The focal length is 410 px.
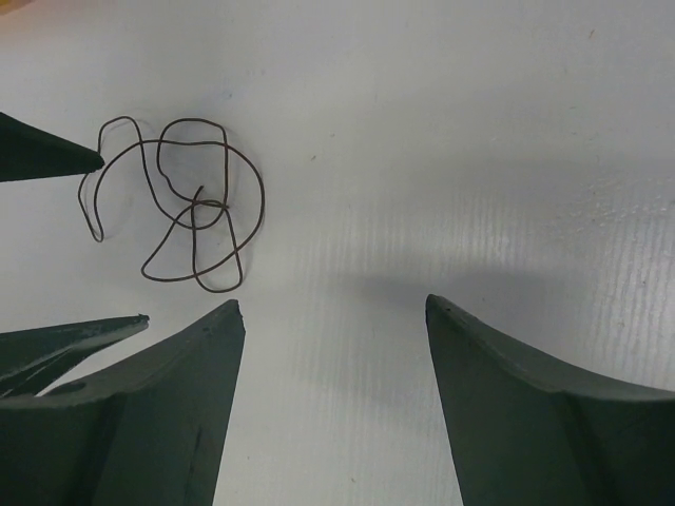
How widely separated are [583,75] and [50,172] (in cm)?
25.9

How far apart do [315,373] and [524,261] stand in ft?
0.41

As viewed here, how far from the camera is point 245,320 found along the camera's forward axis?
0.839ft

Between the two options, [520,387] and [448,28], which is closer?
[520,387]

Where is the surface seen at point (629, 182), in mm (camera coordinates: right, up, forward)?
(116, 30, 163)

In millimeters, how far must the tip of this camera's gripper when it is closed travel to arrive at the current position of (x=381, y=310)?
68

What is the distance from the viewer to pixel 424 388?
20.3 centimetres

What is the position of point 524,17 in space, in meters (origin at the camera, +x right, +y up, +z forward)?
(0.082, 0.107, 0.181)

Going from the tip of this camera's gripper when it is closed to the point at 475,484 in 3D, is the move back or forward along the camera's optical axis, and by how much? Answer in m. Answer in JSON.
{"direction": "back", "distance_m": 0.048}

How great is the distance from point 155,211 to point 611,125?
0.28 meters

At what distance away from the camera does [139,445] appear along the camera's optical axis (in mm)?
72

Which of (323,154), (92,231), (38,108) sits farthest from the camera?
(38,108)

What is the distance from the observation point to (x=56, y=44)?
354 mm

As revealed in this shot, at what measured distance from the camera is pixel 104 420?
0.201 ft

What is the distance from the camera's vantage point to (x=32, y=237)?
0.37 metres

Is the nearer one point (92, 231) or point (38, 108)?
point (92, 231)

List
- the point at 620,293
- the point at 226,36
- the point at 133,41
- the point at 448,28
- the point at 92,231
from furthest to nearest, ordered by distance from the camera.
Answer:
the point at 92,231 > the point at 133,41 > the point at 226,36 > the point at 448,28 > the point at 620,293

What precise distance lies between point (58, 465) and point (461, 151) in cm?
18.6

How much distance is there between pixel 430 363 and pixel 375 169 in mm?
102

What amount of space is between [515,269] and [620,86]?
0.08m

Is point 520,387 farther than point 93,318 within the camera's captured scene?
No

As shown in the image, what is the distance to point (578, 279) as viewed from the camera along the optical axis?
171mm

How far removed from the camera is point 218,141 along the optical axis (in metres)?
0.27

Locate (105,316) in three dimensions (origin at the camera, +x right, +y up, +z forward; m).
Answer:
(-0.184, -0.046, 0.323)

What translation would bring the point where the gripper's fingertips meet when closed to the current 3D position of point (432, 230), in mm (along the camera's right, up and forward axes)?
(47, 31, 50)

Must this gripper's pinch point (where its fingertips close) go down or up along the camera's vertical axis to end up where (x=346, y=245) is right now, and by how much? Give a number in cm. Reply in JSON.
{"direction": "up", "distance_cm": 2.5}

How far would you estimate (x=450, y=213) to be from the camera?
0.643 ft
